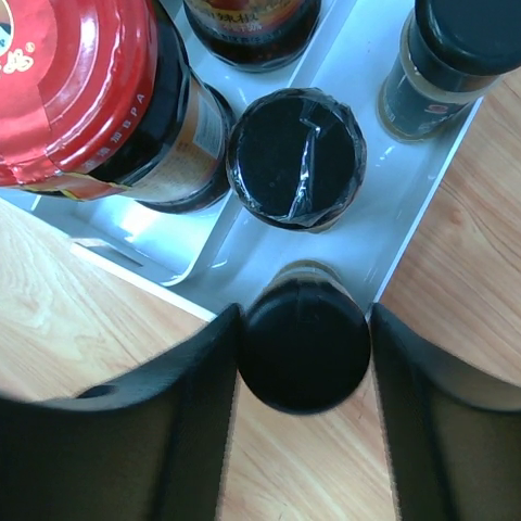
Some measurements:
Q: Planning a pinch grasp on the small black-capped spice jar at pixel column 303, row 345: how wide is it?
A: To fit around the small black-capped spice jar at pixel column 303, row 345, the fingers should spread 1.5 inches.
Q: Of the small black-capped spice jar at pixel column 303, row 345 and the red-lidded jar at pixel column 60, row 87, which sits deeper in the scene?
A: When the small black-capped spice jar at pixel column 303, row 345 and the red-lidded jar at pixel column 60, row 87 are compared by camera distance, the farther is the small black-capped spice jar.
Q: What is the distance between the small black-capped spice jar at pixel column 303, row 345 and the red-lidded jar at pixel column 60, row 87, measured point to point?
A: Between the small black-capped spice jar at pixel column 303, row 345 and the red-lidded jar at pixel column 60, row 87, the distance is 3.4 inches.
